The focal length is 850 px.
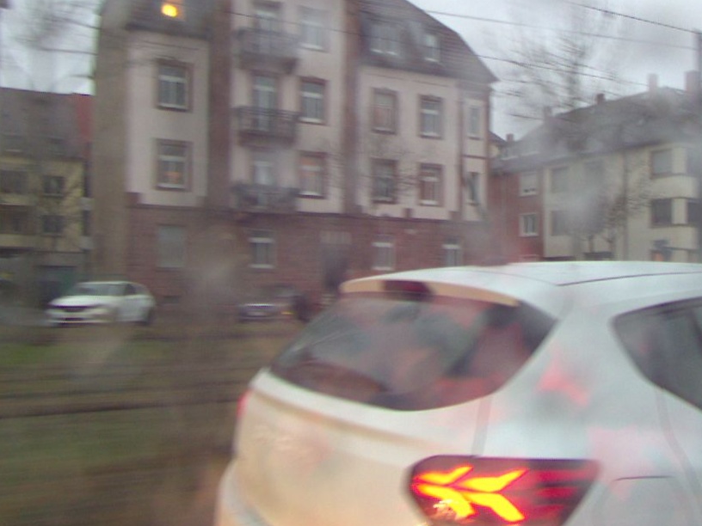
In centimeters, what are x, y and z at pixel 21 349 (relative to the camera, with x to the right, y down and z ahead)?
(-542, 137, 1430)

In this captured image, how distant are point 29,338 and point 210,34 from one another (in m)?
11.4

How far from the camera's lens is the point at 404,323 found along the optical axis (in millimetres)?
1922

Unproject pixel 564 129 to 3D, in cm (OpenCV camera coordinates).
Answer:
(549, -328, 2138)

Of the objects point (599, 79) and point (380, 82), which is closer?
point (599, 79)

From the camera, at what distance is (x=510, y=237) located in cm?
6740

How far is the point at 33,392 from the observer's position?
9.35 meters

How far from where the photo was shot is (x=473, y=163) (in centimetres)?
4530

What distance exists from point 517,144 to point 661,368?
6754 centimetres

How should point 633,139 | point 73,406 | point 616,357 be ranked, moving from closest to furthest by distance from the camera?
point 616,357 < point 73,406 < point 633,139

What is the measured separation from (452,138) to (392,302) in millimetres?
43588

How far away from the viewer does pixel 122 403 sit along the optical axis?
8.76 m

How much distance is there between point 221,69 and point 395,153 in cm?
3821

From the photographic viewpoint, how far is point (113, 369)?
11756 mm

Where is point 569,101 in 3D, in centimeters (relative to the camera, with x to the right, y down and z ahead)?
(565, -397, 2146)

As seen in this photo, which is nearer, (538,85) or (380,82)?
(538,85)

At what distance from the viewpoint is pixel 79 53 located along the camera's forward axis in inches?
607

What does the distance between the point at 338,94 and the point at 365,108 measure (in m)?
1.69

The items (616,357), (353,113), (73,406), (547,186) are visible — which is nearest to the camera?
(616,357)

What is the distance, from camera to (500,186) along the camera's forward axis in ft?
225

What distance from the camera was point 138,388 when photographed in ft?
31.5

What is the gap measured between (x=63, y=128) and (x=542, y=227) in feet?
136
